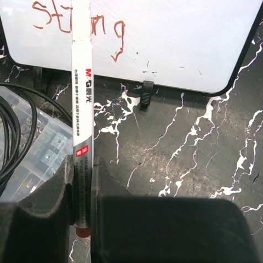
What's farther from the viewpoint: the white marker at (x=81, y=98) or pixel (x=188, y=81)? Tell me briefly.

Looks like pixel (x=188, y=81).

How far off is the whiteboard at (x=189, y=49) from whoever took this picture? A rough figure will do. Tell me briefly.

27 cm from the camera.

Is the distance from the camera to pixel (x=185, y=12) greater than the distance to pixel (x=167, y=131)? Answer yes or no.

No.

how far away is pixel (x=259, y=40) from the camera in this shot
A rough figure will do. Answer in a sentence.

It's 35 cm away.

Camera-to-pixel (x=49, y=58) range? A rough figure will do. Tell me briefly.

Estimated at 31 cm.

Tell me the distance between the camera and pixel (x=256, y=55). A rough figure will do. Tell me briefly.

34 cm, roughly.

How far is pixel (x=257, y=68) located from the whiteboard at (x=189, y=49)? A rough figure will do. Answer in a sentence.

It's about 12 cm.

What's the distance from my viewpoint to pixel (x=257, y=68)? A rough figure will do. Answer in a sentence.

It's roughly 34 cm from the lens.

